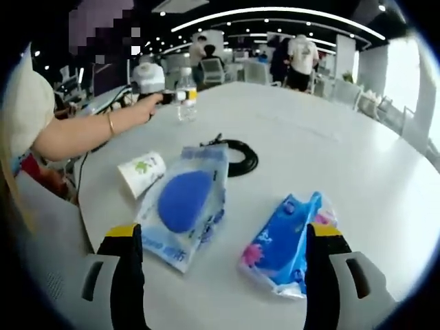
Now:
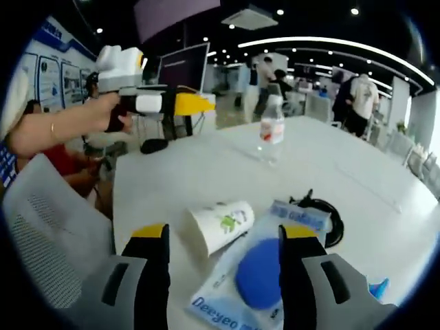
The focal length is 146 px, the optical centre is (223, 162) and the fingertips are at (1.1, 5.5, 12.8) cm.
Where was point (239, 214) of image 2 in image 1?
[149, 160]
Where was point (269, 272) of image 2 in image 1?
[182, 200]
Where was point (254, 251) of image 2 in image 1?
[168, 186]
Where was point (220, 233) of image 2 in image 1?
[136, 175]
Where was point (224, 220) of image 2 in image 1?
[138, 165]
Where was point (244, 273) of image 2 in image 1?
[163, 206]
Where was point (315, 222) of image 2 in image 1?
[215, 154]
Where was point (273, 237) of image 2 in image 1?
[182, 173]
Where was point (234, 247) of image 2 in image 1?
[153, 187]
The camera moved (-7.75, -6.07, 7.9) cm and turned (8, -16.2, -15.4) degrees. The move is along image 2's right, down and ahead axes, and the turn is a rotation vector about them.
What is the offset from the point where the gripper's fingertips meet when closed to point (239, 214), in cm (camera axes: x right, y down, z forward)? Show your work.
In image 1: (149, 160)
Lens distortion: too large to triangulate
Depth: about 17.6 cm
Right of the camera: about 2.1 cm
Down from the camera: about 6.7 cm
Offset = (right, down, depth) - fingertips = (2.1, 6.7, 17.6) - (1.1, 5.5, 12.8) = (1.0, 1.2, 4.8) cm
Between the fingers? no
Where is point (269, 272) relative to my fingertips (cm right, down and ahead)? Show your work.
In image 1: (182, 200)
Lens distortion: too large to triangulate
Depth: about 13.5 cm
Right of the camera: about 5.8 cm
Down from the camera: about 13.6 cm
Offset = (right, down, depth) - fingertips = (5.8, 13.6, 13.5) - (1.1, 5.5, 12.8) = (4.7, 8.1, 0.7) cm
Between the fingers? no
